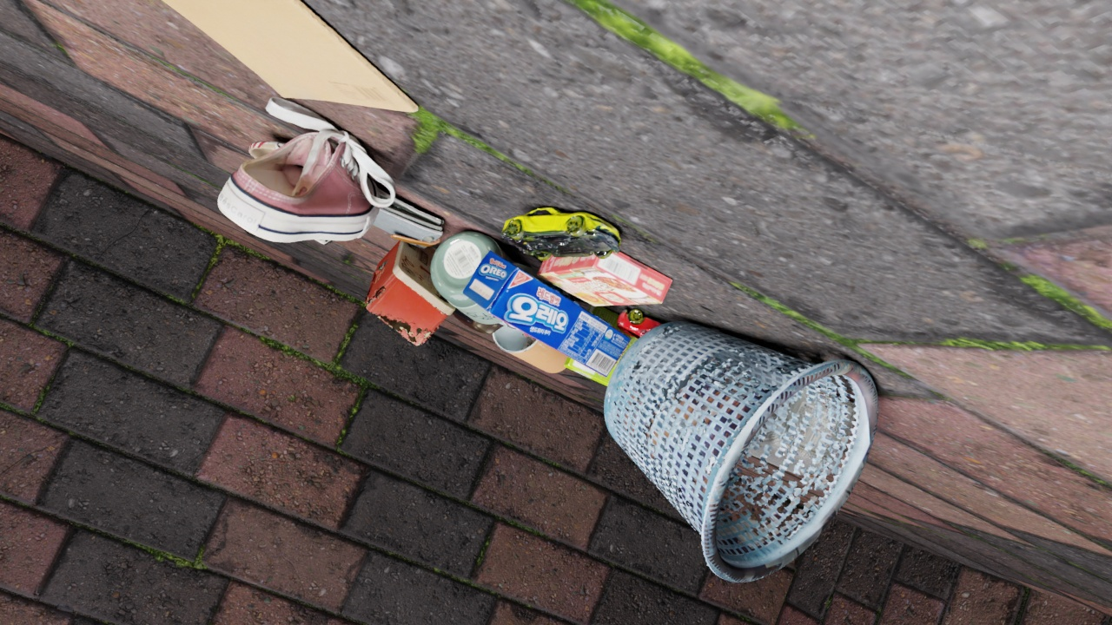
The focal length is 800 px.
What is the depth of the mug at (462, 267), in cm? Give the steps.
Endpoints: (476, 231), (476, 322)
Actual size ≈ 10.0 cm
Apparent size = 322 - 231 = 91 px
Depth = focal length · actual size / apparent size = 800 · 10.0 / 91 = 87.9 cm
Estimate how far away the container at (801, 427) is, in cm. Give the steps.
Endpoints: (752, 440), (853, 440)
Actual size ≈ 11.6 cm
Apparent size = 853 - 752 = 101 px
Depth = focal length · actual size / apparent size = 800 · 11.6 / 101 = 91.9 cm
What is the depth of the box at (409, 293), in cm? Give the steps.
Endpoints: (377, 264), (443, 322)
Actual size ≈ 10.6 cm
Apparent size = √((443 - 377)² + (322 - 264)²) = 88 px
Depth = focal length · actual size / apparent size = 800 · 10.6 / 88 = 96.4 cm
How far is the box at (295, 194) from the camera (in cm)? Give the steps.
Endpoints: (293, 138), (293, 242)
Actual size ≈ 11.3 cm
Apparent size = 242 - 138 = 104 px
Depth = focal length · actual size / apparent size = 800 · 11.3 / 104 = 86.9 cm
